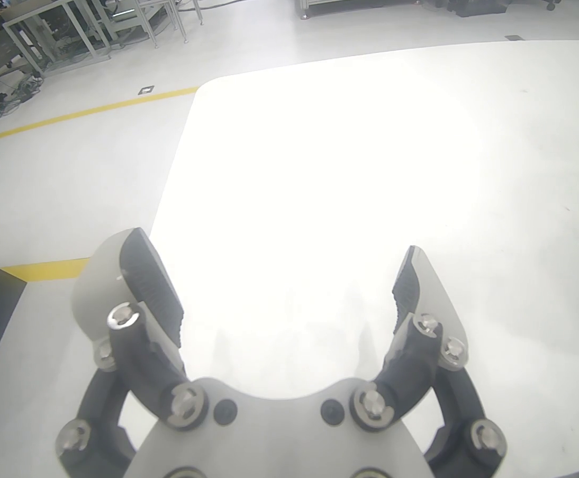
Relative to the camera, the surface at (303, 123) sits at a depth of 37.2 centimeters.
In camera coordinates, the surface at (51, 330) has a depth of 100.1 centimeters.
Measured from the camera, the farther of the surface at (261, 400) and the surface at (119, 174) is the surface at (119, 174).
For the surface at (421, 281) versus the surface at (19, 99), closer to the camera is the surface at (421, 281).
